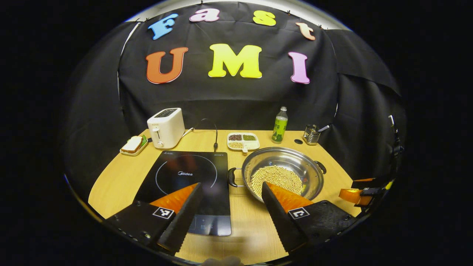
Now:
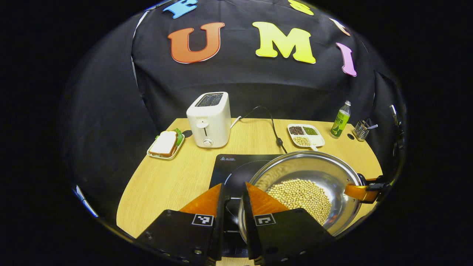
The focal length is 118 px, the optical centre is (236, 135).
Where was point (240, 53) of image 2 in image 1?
[196, 75]
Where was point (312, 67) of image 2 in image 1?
[258, 81]
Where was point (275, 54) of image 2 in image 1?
[223, 74]
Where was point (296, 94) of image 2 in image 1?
[243, 107]
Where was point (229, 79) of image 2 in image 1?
[187, 98]
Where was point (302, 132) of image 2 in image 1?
[240, 138]
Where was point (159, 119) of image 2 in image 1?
[133, 128]
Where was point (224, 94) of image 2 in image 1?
[177, 109]
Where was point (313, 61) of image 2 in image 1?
[259, 75]
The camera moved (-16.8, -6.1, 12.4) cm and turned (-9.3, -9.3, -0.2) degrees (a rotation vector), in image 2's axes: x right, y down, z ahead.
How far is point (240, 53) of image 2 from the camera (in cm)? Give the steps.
Same point in image 1: (196, 75)
Lens distortion: too large to triangulate
Depth by eye ~ 43.4 cm
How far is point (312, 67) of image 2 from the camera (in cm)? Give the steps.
Same point in image 1: (258, 81)
Lens distortion: too large to triangulate
Depth by eye ~ 43.9 cm
